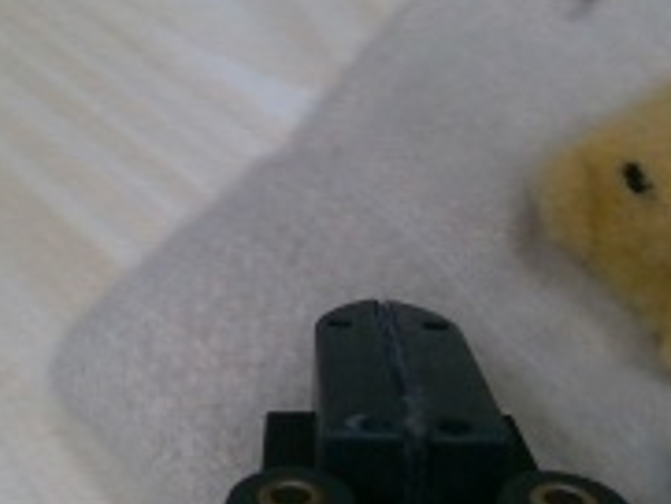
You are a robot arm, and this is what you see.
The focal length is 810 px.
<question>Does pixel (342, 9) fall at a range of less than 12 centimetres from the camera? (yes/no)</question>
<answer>No.</answer>
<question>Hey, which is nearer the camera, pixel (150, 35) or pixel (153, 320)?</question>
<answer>pixel (153, 320)</answer>
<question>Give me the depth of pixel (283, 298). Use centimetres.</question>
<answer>11.1</answer>
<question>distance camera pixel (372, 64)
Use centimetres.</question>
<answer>14.2</answer>
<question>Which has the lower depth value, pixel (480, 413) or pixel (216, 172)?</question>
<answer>pixel (480, 413)</answer>
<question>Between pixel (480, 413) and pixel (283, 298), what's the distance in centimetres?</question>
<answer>4.0</answer>
